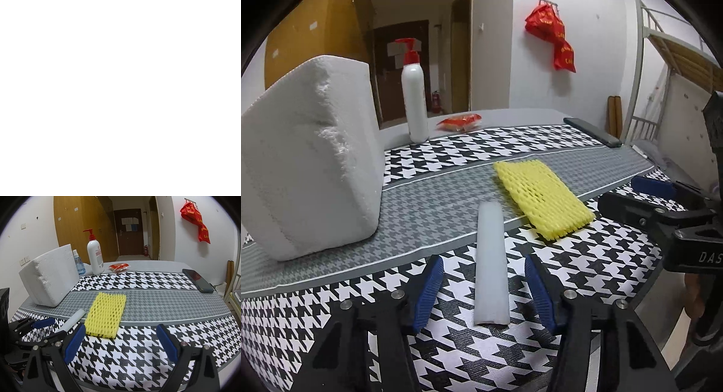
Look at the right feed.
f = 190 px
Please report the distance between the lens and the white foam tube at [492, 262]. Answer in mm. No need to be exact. Roughly 132 millimeters
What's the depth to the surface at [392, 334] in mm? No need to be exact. Roughly 50 millimeters
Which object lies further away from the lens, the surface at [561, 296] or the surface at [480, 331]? The surface at [480, 331]
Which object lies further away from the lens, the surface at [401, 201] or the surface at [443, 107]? The surface at [443, 107]
